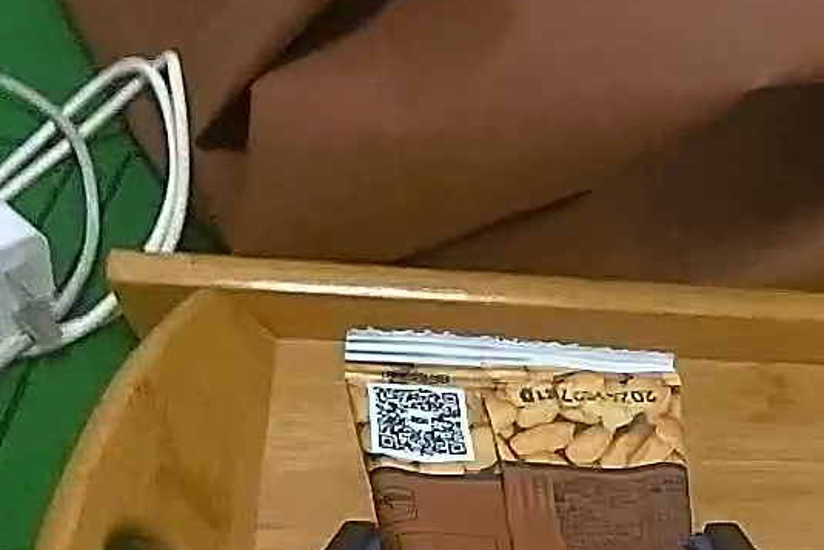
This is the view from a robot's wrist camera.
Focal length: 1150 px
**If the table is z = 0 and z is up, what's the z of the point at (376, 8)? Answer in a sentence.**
Its height is 7.8 centimeters.

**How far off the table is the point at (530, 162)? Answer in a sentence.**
It's 6.5 centimeters up.

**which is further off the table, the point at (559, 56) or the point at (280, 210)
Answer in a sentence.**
The point at (559, 56) is higher.

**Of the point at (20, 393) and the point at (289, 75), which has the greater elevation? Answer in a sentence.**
It's the point at (289, 75).

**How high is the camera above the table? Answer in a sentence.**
The camera is at 21.2 centimeters.

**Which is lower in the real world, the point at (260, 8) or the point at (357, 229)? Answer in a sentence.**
The point at (357, 229) is lower.

